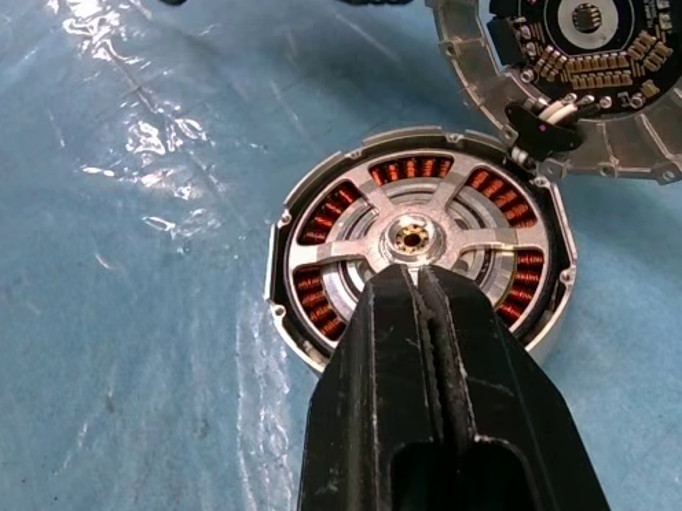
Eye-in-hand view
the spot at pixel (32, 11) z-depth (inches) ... 14.5
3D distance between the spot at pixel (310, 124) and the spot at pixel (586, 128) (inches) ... 5.3
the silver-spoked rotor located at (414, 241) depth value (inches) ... 6.6
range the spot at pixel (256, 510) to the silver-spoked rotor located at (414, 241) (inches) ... 3.7
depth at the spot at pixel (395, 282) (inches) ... 3.4
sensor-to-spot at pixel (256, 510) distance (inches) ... 6.6
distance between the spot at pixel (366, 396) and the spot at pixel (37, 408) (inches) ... 7.3
